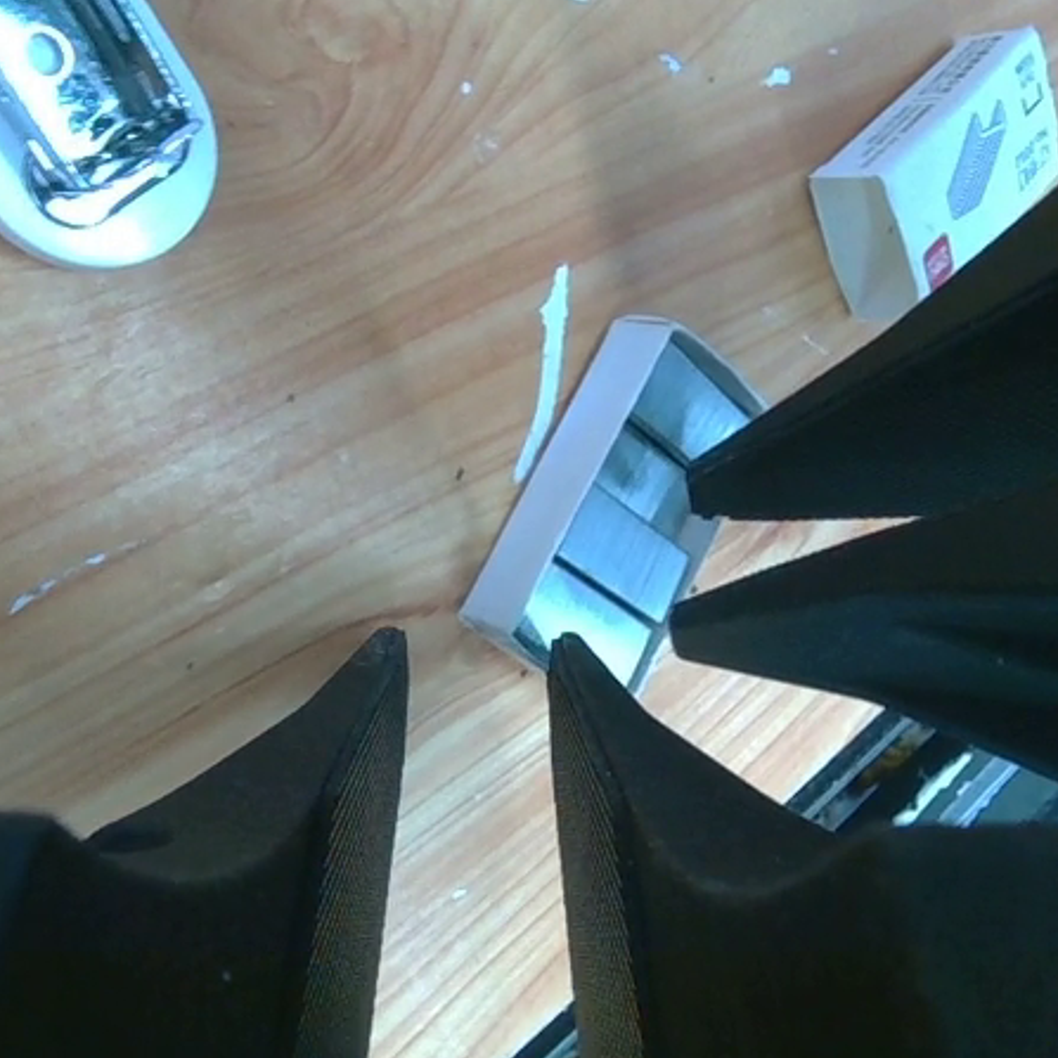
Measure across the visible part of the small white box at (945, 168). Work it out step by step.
Actual size: about 5.7 cm
Opposite edges: (835, 269), (1047, 76)
Size in the image = sqrt((1047 - 835)^2 + (269 - 76)^2) = 287 px
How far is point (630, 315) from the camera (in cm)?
16.8
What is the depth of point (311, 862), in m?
0.07
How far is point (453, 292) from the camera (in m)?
0.15
